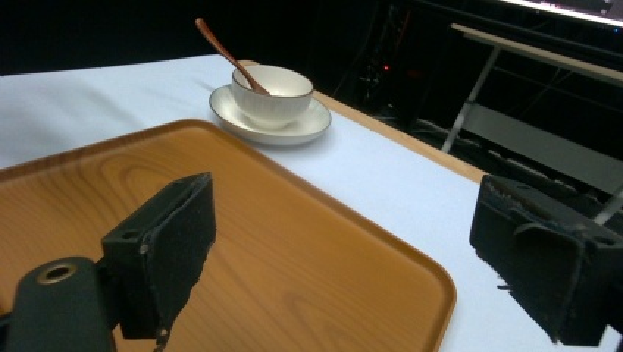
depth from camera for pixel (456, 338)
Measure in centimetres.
Around 25.8 cm
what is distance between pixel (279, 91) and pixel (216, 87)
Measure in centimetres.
Around 14.5 cm
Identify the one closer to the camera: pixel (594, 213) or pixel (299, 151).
Pixel (299, 151)
